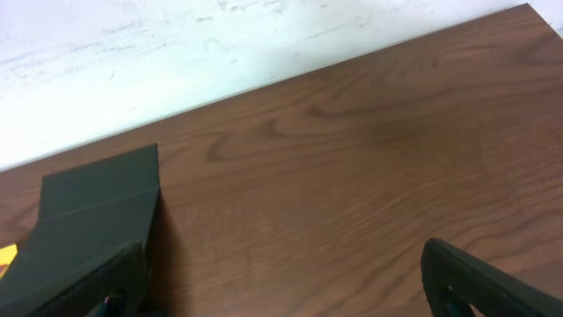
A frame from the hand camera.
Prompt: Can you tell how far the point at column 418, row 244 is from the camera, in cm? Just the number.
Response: 34

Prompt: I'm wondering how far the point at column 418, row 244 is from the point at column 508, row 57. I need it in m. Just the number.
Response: 0.32

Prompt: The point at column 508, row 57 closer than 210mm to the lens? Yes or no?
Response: No.

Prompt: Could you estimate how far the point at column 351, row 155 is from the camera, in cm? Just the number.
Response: 40

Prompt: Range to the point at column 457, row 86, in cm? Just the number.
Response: 41

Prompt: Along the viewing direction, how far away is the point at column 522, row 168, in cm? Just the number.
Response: 36

